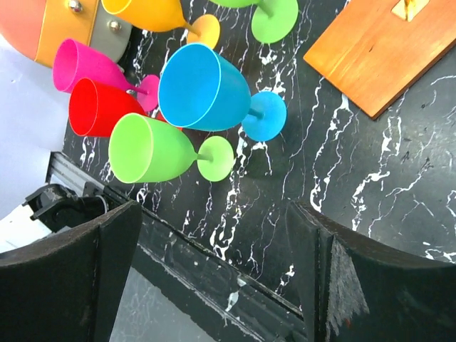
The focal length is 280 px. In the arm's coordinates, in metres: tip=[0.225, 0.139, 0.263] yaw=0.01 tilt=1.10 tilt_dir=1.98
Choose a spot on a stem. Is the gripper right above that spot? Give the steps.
Stem: pixel (187, 25)
Spot straight below the gripper: (337, 200)
Error right in the picture ≈ -0.209 m
Error up in the picture ≈ 0.282 m
Picture right, in the arm's axes = (cos(yaw), sin(yaw)) = (cos(0.01), sin(0.01)) = (1.000, 0.010)
Picture up, in the arm's axes = (-sin(yaw), cos(yaw)) = (-0.010, 1.000)
Move = error right × picture right + error up × picture up = -0.209 × (1.000, 0.010) + 0.282 × (-0.010, 1.000) = (-0.212, 0.280) m
Goal = tip + move = (0.225, 0.139) + (-0.212, 0.280) = (0.013, 0.419) m
Distance to move = √((-0.212)² + 0.280²) = 0.351 m
Lined up (within 0.02 m)? 0.351 ≥ 0.02, so no
